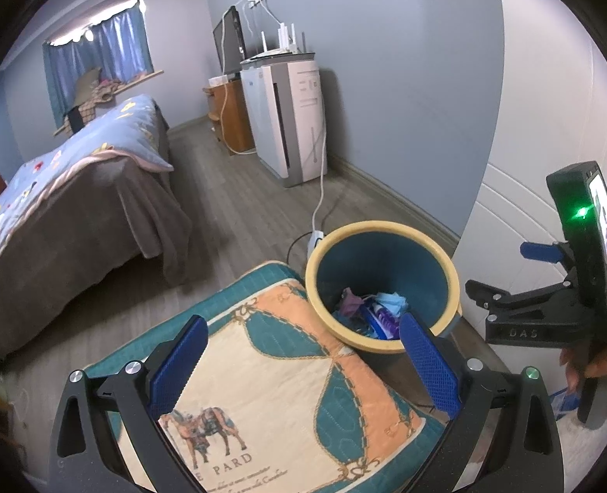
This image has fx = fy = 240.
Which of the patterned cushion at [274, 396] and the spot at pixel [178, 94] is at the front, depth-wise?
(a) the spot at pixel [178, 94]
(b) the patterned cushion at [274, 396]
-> (b) the patterned cushion at [274, 396]
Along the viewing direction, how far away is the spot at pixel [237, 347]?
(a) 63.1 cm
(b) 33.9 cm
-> (b) 33.9 cm
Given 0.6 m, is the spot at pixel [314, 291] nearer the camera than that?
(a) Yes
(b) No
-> (a) Yes
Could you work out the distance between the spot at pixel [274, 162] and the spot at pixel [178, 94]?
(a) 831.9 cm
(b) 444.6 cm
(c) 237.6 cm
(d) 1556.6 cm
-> (c) 237.6 cm
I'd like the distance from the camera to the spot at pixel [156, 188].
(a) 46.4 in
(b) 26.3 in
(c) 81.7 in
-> (b) 26.3 in
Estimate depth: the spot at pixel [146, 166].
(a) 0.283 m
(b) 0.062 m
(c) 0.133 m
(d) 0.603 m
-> (d) 0.603 m
